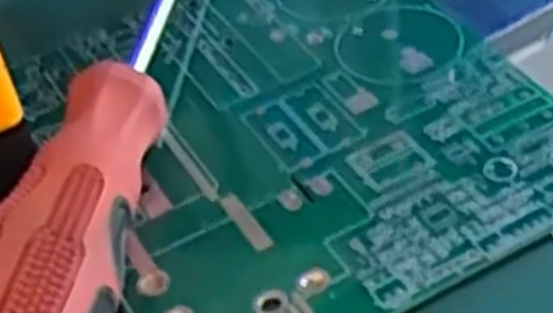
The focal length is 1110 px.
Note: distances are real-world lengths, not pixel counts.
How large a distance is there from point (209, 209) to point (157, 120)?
0.027 metres

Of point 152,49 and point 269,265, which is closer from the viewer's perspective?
point 269,265

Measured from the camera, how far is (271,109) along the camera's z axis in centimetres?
29.5

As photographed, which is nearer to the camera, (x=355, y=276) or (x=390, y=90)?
(x=355, y=276)

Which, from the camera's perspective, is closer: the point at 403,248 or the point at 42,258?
the point at 42,258

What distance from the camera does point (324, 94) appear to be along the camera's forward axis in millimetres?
298

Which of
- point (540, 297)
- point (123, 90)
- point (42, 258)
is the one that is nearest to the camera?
point (42, 258)

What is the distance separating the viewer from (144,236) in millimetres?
269

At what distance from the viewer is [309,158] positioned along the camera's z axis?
0.280 m

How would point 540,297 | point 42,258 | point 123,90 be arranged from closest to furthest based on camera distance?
point 42,258
point 540,297
point 123,90

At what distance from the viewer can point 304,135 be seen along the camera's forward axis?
286 millimetres

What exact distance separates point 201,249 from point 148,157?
3.6 cm

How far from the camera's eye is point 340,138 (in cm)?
28.6

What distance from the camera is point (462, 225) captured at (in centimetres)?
25.6

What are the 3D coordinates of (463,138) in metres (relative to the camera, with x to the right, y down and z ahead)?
(0.047, -0.005, 0.278)

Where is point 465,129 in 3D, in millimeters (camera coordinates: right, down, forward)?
(48, -7, 280)

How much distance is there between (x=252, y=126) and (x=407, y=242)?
0.059 meters

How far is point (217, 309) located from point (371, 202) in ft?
0.152

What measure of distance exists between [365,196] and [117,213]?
0.059 metres

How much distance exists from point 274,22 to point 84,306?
130 millimetres

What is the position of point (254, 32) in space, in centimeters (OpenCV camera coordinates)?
(-0.6, -3.6, 32.5)

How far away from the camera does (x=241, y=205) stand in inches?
10.69

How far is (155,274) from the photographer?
0.855ft
